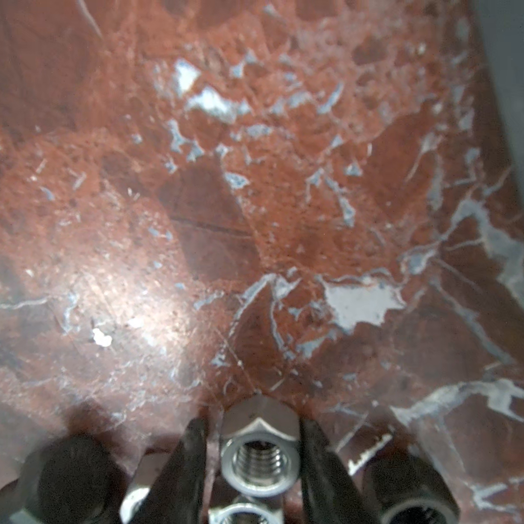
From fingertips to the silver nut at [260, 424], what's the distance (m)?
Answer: Around 0.014 m to the silver nut at [260, 424].
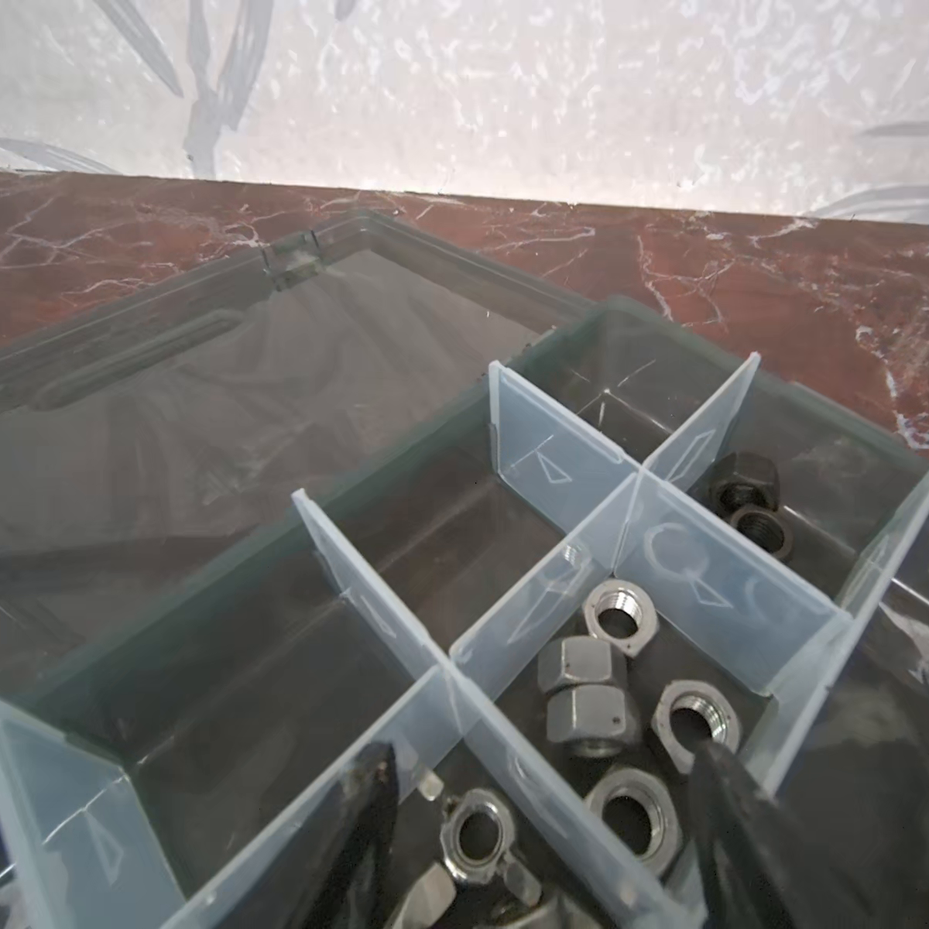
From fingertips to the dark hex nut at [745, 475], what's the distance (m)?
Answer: Around 0.135 m to the dark hex nut at [745, 475].
